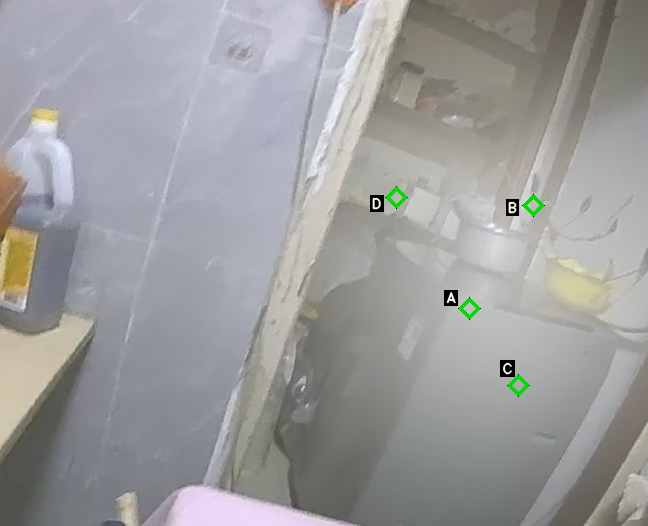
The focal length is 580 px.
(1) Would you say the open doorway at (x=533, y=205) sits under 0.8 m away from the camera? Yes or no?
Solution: No.
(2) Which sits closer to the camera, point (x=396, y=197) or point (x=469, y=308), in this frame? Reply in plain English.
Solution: Point (x=469, y=308) sits closer.
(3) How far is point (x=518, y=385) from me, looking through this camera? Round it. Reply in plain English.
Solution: Looks like 1.22 m.
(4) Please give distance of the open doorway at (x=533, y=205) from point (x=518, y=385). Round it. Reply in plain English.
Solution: approx 0.94 m
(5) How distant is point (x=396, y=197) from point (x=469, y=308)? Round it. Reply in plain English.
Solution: Looks like 0.93 m.
